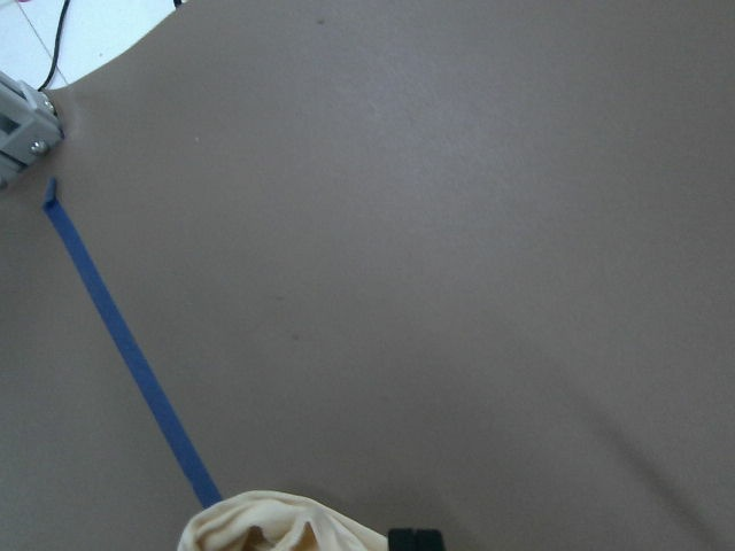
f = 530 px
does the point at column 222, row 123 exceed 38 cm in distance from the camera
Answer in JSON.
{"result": false}
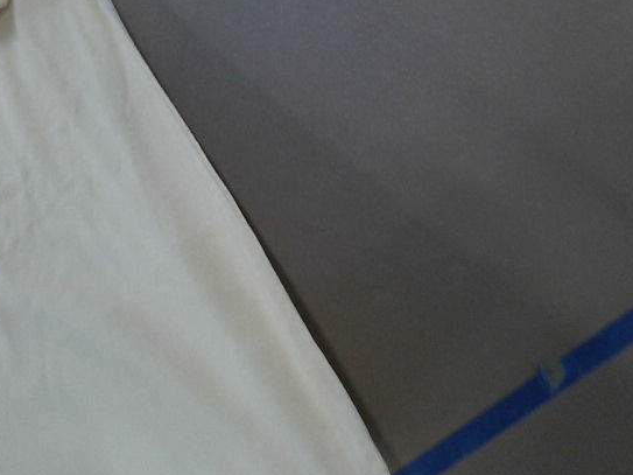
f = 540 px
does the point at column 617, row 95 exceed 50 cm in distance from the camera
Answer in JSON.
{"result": false}
